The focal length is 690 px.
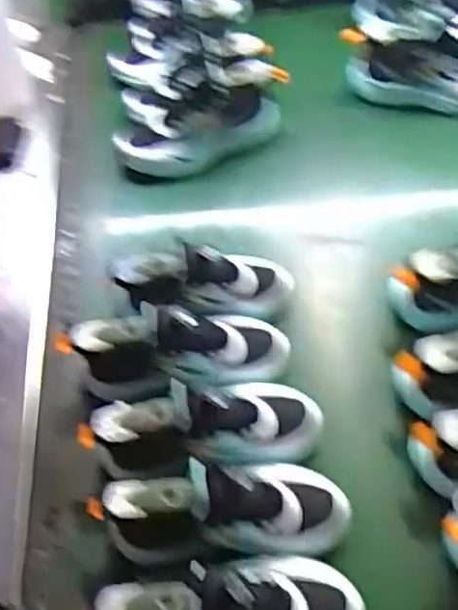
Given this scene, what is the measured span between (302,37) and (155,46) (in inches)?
9.00

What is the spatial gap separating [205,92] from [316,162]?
21.0 cm

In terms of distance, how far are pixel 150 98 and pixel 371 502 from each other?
25.50 inches

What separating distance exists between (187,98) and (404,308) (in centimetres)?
41.7

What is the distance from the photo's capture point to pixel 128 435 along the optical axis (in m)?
0.664

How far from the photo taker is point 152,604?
576mm

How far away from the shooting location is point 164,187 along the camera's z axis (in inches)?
38.61

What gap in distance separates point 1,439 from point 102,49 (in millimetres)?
649

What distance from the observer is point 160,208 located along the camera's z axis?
3.213 feet

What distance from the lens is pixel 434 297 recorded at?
0.790 meters

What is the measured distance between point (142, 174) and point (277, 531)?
54.1 centimetres

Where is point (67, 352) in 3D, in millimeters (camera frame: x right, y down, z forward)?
(-174, 51, 740)

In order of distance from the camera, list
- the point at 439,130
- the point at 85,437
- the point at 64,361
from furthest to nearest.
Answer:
the point at 439,130 > the point at 64,361 > the point at 85,437

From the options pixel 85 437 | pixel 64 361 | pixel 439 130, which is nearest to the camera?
pixel 85 437

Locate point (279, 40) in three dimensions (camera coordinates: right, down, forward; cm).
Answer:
(7.6, -40.3, 104.6)

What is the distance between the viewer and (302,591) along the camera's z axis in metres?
0.631

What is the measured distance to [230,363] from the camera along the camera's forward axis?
0.759 metres

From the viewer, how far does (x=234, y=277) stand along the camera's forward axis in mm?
813

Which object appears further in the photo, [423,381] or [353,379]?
[353,379]

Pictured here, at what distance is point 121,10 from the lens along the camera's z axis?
1170 millimetres

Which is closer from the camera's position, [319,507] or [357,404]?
[319,507]

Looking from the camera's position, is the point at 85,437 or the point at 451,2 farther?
the point at 451,2

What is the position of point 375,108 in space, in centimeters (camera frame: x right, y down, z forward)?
(22.0, -29.6, 103.8)
